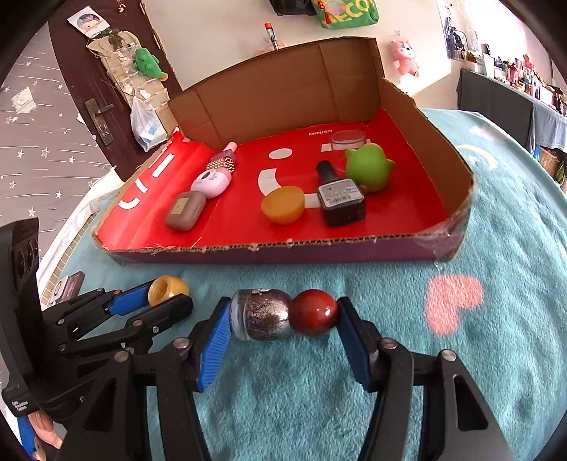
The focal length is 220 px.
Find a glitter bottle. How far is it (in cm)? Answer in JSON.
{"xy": [284, 315], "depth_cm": 10.6}
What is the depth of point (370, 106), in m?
0.256
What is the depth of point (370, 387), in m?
0.060
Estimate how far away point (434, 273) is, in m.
0.120
